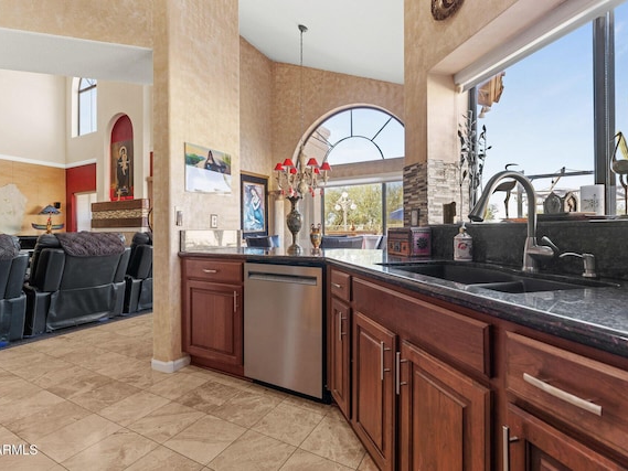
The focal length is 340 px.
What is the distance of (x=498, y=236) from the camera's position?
166 cm

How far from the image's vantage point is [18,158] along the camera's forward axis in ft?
31.8

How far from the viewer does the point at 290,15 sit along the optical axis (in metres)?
5.59

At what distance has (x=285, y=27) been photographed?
613 cm

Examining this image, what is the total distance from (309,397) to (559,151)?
210cm

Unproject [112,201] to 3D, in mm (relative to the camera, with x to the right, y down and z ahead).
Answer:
(-4995, -846, 8407)

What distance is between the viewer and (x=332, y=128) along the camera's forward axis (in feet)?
26.5

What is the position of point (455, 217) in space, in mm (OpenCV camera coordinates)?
(961, -120, 2321)

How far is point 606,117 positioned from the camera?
70.1 inches

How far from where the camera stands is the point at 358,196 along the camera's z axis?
8357 mm

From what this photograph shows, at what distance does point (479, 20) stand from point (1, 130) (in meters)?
12.3

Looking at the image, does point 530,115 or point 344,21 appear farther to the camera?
point 344,21

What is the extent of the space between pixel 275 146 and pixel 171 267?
20.9 feet

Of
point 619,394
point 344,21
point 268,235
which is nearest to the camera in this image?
point 619,394

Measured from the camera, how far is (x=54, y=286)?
136 inches

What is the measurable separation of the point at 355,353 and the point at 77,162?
11.6m

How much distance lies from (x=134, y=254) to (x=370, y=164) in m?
5.25

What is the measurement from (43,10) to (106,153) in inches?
274

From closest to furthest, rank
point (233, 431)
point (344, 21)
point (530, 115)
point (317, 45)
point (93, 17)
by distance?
1. point (233, 431)
2. point (530, 115)
3. point (93, 17)
4. point (344, 21)
5. point (317, 45)

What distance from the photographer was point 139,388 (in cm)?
230

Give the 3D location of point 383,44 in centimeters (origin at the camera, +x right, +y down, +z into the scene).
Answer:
(111, -303, 542)

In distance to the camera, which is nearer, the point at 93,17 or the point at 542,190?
the point at 542,190

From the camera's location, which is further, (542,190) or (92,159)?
(92,159)
